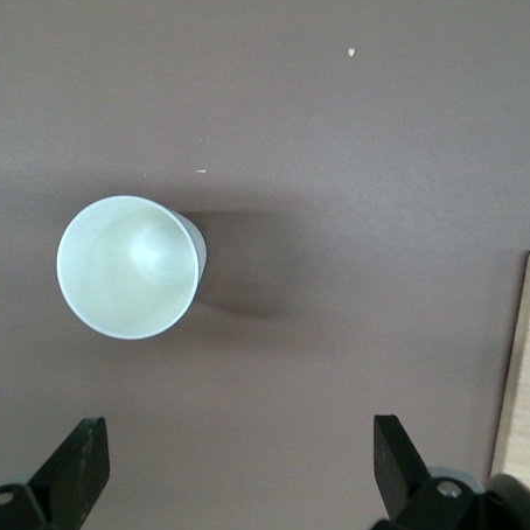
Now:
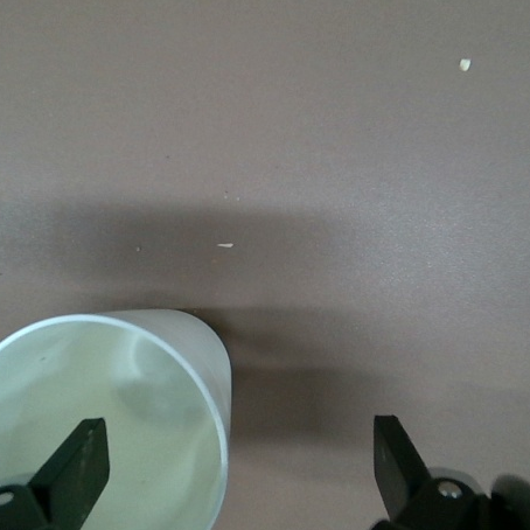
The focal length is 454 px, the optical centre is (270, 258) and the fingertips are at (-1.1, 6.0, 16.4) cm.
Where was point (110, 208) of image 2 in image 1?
[126, 148]
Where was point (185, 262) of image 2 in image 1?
[176, 182]
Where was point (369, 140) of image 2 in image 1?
[291, 102]
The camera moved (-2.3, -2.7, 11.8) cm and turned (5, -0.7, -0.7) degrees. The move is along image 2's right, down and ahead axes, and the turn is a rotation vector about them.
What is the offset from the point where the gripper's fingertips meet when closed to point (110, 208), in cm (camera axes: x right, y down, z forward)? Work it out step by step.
Match in image 1: (126, 148)
Lens distortion: small
Without the rotation = (126, 148) rotated by (-5, 0.7, 0.7) degrees = (136, 188)
Disparity in x = 136 - 110 = 26 px
Pixels from centre = 136 - 270 = -134 px
Depth = (focal length * move right - pixels from centre * move ahead) / disparity = (454 * (-2.3) - (-134) * 11.8) / 26 = (-1044.2 - (-1581.2)) / 26 = 537 / 26 = 20.7 cm
Right of the camera = (x - centre x) * depth / focal length = (110 - 270) * 20.7 / 454 = -7.3 cm
Down from the camera = (y - centre y) * depth / focal length = (208 - 258) * 20.7 / 454 = -2.3 cm
Offset = (right, down, depth) - fingertips = (-7.3, -2.3, 20.7) - (-1.1, 6.0, 16.4) = (-6.2, -8.3, 4.3) cm
If I closed now, would that point be between the fingertips? no
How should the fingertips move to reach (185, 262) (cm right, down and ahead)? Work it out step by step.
Match in image 1: (176, 182)
Lens distortion: small
Without the rotation = (176, 182) rotated by (-5, 0.7, 0.7) degrees = (183, 221)
Disparity in y = 221 - 262 = -41 px
Pixels from centre = 221 - 258 = -37 px
Depth = (focal length * move down - pixels from centre * move ahead) / disparity = (454 * (-2.7) - (-37) * 11.8) / (-41) = (-1225.8 - (-436.6)) / (-41) = -789.2 / (-41) = 19.2 cm
Right of the camera = (x - centre x) * depth / focal length = (185 - 270) * 19.2 / 454 = -3.6 cm
Down from the camera = (y - centre y) * depth / focal length = (262 - 258) * 19.2 / 454 = 0.2 cm
Offset = (right, down, depth) - fingertips = (-3.6, 0.2, 19.2) - (-1.1, 6.0, 16.4) = (-2.5, -5.8, 2.8) cm
If I closed now, would that point be between the fingertips? no
